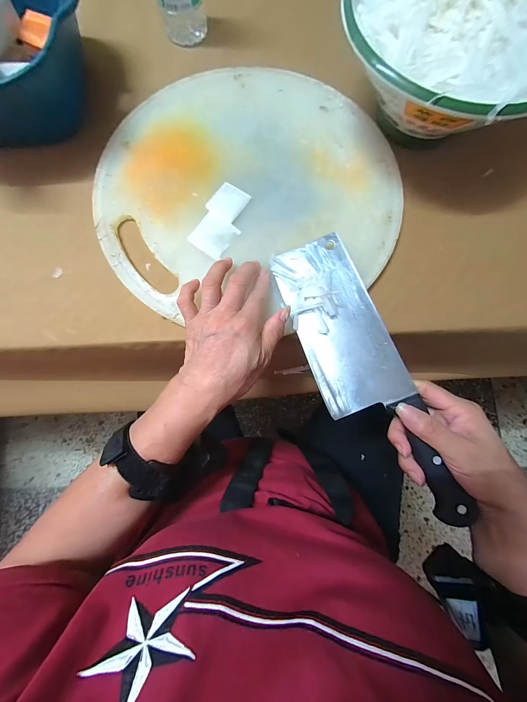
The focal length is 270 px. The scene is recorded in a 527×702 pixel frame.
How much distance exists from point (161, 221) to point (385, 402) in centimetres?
30.6

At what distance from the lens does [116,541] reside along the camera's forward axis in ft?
0.69

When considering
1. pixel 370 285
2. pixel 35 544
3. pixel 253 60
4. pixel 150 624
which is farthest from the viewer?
pixel 253 60

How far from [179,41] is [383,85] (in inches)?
11.89

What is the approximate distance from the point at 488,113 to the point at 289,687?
0.42 meters

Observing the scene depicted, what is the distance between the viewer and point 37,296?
29.2 cm

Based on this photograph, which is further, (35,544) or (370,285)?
(370,285)

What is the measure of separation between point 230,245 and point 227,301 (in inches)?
3.48

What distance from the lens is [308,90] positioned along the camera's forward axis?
1.093 feet

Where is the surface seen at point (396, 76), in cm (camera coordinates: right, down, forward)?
(11.5, -23.9, 23.1)

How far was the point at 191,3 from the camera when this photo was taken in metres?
0.32

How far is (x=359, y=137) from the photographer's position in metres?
0.32

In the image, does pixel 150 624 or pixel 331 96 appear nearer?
pixel 150 624

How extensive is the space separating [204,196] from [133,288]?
133 mm

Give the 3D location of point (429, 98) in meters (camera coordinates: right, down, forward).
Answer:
(0.140, -0.214, 0.225)

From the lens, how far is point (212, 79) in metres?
0.33

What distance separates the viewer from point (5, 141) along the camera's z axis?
314 mm

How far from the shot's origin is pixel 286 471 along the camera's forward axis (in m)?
0.32

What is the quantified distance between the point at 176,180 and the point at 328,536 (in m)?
0.39

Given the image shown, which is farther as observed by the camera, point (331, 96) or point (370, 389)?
point (331, 96)

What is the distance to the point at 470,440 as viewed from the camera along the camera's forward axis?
8.34 inches

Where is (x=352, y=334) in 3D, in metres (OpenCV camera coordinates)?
(0.088, -0.017, 0.264)

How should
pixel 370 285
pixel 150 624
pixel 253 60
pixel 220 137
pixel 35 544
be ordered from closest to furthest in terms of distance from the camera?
pixel 150 624, pixel 35 544, pixel 370 285, pixel 220 137, pixel 253 60
